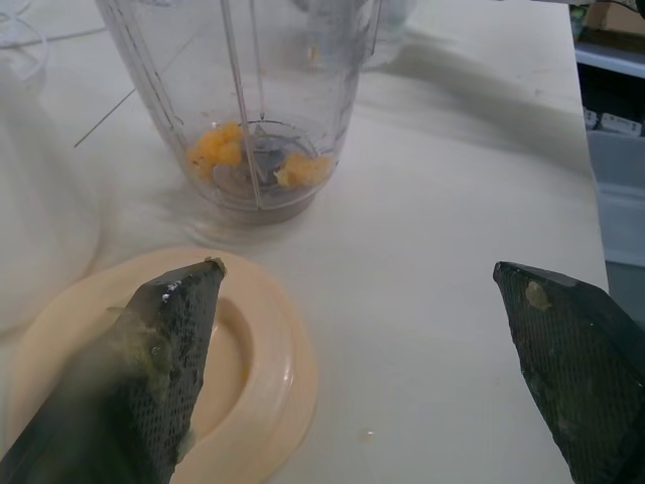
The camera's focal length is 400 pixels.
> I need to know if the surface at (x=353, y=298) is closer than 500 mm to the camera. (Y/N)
Y
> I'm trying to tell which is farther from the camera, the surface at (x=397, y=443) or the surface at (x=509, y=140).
The surface at (x=509, y=140)
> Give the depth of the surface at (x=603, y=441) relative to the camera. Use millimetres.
63 mm
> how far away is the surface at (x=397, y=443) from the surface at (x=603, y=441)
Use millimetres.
129 mm
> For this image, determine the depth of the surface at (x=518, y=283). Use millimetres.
89 mm
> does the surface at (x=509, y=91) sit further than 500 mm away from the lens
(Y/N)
N
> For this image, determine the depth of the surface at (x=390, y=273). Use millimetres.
234 mm
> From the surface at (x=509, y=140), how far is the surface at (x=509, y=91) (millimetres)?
76 mm
